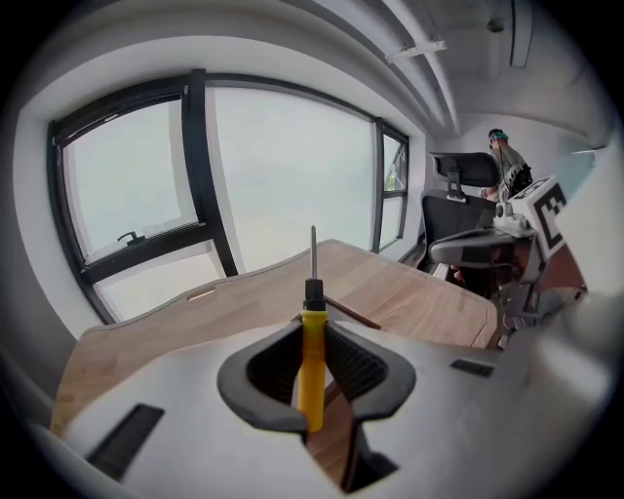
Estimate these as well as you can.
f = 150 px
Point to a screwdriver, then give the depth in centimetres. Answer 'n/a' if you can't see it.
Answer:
(310, 340), 9.8 cm
